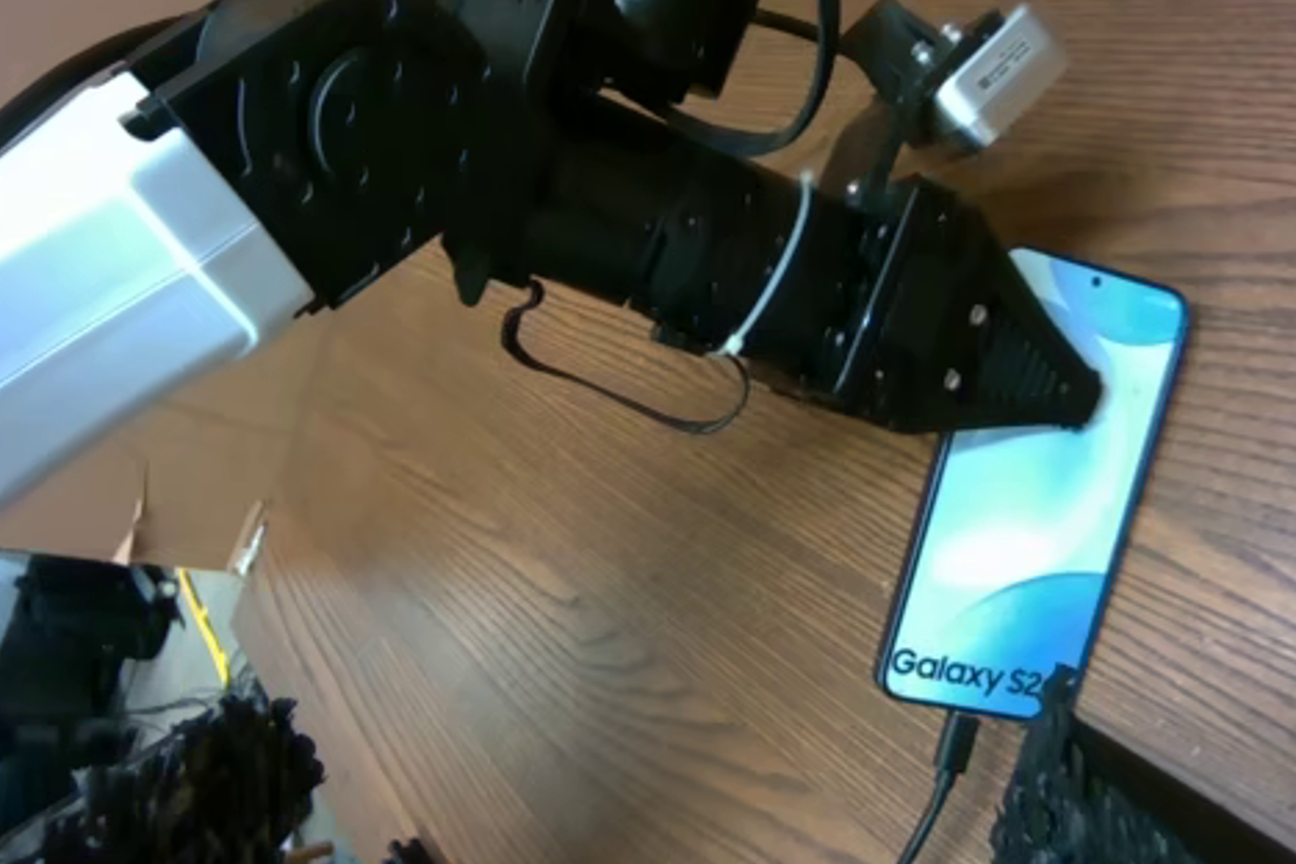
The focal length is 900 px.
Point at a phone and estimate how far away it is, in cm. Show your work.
Location: (1034, 486)
Opposite edges: (964, 709), (1101, 270)
Span in the image = √((1101 − 964)² + (709 − 270)²) = 460 px
True span ≈ 15.9 cm
Depth = focal length × true span / span in the image = 900 × 15.9 / 460 = 31.1 cm
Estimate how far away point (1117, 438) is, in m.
0.307
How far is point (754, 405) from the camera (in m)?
0.460
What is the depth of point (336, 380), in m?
0.829
